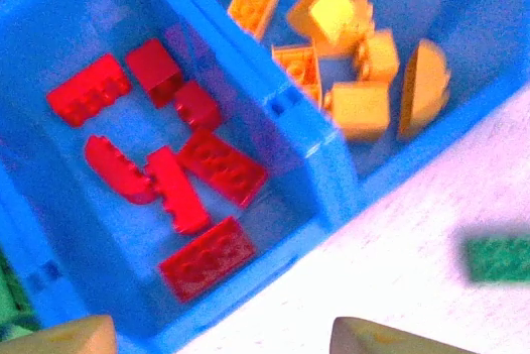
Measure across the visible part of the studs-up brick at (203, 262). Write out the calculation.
True size ≈ 6.4 cm
Edge pixels: (170, 286), (245, 234)
Apparent size = √((245 - 170)² + (286 - 234)²) = 91 px
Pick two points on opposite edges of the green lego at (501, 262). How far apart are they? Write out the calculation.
True size ≈ 3.0 cm
Edge pixels: (501, 236), (501, 281)
Apparent size = 281 - 236 = 45 px
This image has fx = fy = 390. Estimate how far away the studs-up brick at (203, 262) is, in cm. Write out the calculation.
Distance from the camera = focal length · true size / apparent size = 390 · 6.4 / 91 = 27.4 cm
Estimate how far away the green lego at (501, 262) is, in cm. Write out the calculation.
Distance from the camera = focal length · true size / apparent size = 390 · 3.0 / 45 = 26.0 cm
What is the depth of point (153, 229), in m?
0.308
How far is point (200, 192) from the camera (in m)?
0.309
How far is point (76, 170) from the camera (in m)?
0.330
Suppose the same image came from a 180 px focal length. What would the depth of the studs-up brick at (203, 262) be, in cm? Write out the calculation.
Distance from the camera = focal length · true size / apparent size = 180 · 6.4 / 91 = 12.7 cm
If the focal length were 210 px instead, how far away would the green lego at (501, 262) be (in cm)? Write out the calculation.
Distance from the camera = focal length · true size / apparent size = 210 · 3.0 / 45 = 14.0 cm
